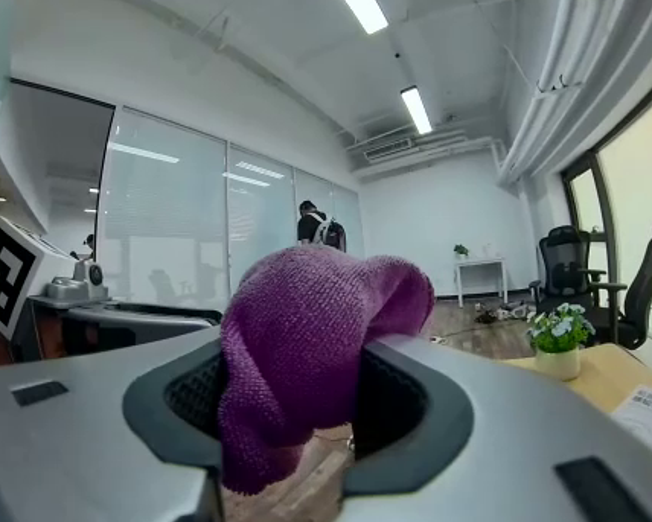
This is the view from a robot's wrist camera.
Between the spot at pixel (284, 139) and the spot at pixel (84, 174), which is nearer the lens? The spot at pixel (84, 174)
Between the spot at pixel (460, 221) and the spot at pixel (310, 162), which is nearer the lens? The spot at pixel (310, 162)
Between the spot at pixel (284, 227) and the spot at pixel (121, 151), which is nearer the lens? The spot at pixel (121, 151)
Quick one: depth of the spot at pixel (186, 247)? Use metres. Approximately 1.76 meters
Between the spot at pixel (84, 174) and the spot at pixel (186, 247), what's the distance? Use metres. Approximately 1.00 meters
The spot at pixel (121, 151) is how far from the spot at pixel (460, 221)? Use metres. Approximately 5.01 meters
